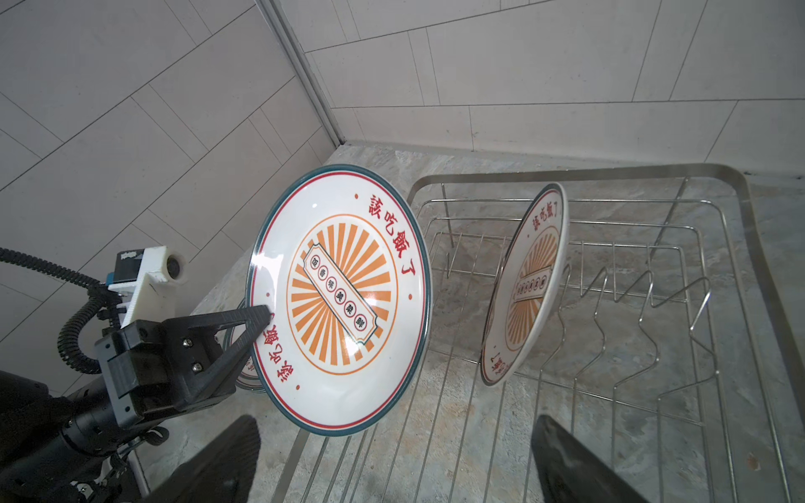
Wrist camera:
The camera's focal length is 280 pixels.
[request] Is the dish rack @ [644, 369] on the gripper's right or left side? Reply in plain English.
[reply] In the photo, the dish rack @ [644, 369] is found to the right of the gripper.
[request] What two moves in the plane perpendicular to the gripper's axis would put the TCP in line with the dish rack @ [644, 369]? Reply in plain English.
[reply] To center the dish rack @ [644, 369] on the tool axis, the gripper moves 25.5 centimetres to the right and 11.7 centimetres down.
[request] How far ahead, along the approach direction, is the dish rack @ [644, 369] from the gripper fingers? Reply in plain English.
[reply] The approach depth from the fingertips to the dish rack @ [644, 369] is about 14.2 centimetres.
